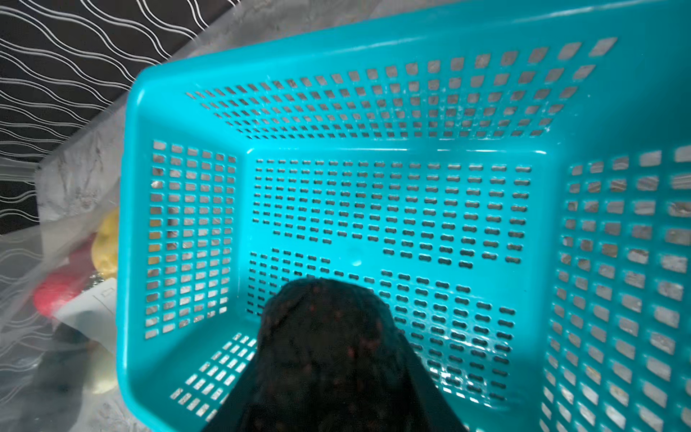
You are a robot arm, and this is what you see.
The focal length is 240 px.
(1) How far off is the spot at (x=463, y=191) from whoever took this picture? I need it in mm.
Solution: approximately 190 millimetres
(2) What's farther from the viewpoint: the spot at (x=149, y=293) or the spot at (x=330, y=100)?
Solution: the spot at (x=149, y=293)
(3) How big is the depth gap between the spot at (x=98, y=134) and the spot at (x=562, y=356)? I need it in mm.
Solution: approximately 257 millimetres
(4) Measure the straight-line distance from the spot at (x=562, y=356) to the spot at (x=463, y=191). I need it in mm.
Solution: approximately 116 millimetres
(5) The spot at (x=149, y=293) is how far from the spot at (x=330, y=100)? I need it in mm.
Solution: approximately 219 millimetres
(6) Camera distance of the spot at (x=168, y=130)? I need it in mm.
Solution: approximately 213 millimetres
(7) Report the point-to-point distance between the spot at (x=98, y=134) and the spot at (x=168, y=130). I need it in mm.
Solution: approximately 326 millimetres
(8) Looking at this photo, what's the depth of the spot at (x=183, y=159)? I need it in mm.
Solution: approximately 226 millimetres
